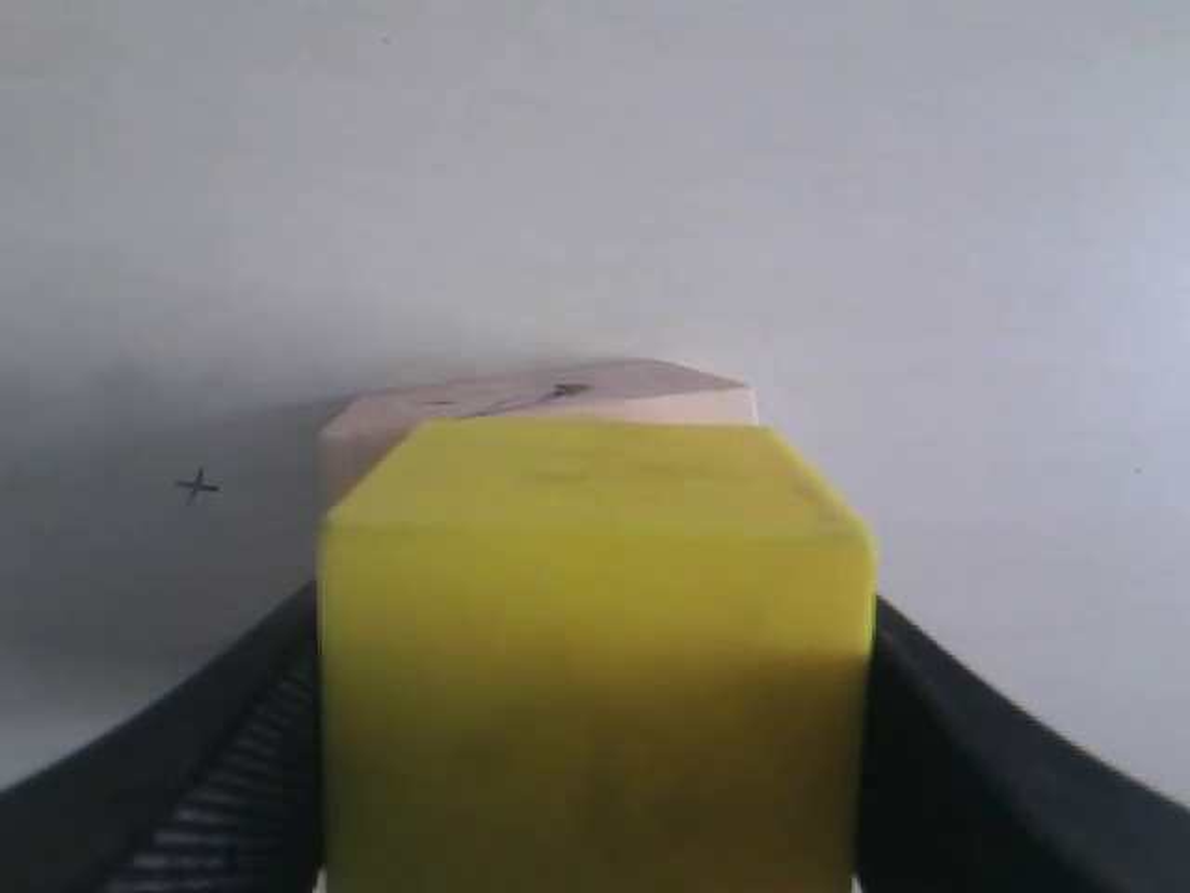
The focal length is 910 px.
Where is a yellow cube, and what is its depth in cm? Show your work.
Pixel: (597, 627)
Endpoints: (324, 655), (867, 655)
Apparent size = 867 - 324 = 543 px
True size ≈ 5.7 cm
Distance = focal length · true size / apparent size = 910 · 5.7 / 543 = 9.6 cm
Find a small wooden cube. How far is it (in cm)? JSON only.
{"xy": [634, 389], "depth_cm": 18.0}
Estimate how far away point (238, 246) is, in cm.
22.5
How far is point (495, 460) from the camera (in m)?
0.124
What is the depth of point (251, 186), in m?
0.224
